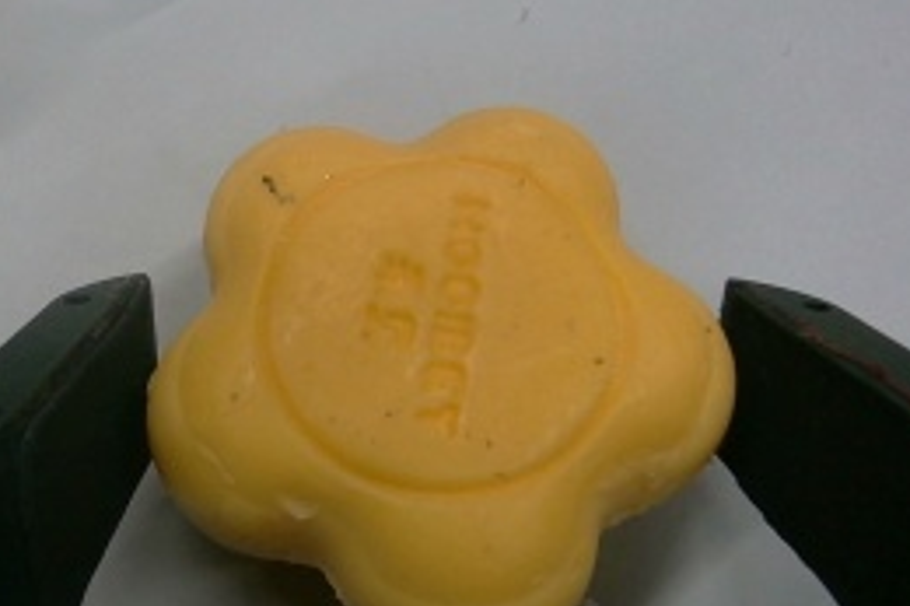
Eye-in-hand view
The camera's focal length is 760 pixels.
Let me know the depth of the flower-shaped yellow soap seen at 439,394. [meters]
roughly 0.077 m

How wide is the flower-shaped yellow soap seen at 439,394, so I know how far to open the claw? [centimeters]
roughly 5.7 cm

